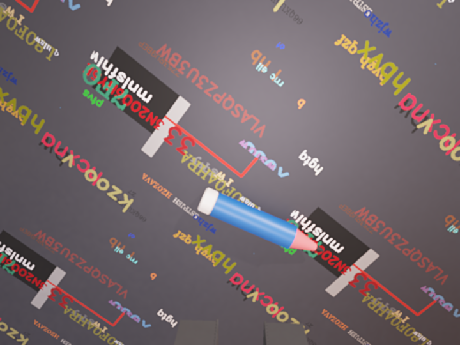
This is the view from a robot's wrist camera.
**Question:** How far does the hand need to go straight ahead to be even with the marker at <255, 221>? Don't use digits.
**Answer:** Four inches

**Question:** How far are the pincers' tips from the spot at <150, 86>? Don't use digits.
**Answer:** Six inches

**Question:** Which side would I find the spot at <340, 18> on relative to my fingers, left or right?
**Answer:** Right

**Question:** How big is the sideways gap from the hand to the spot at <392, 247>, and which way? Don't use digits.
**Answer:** Right four inches

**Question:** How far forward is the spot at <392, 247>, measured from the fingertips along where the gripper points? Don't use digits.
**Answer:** Four inches

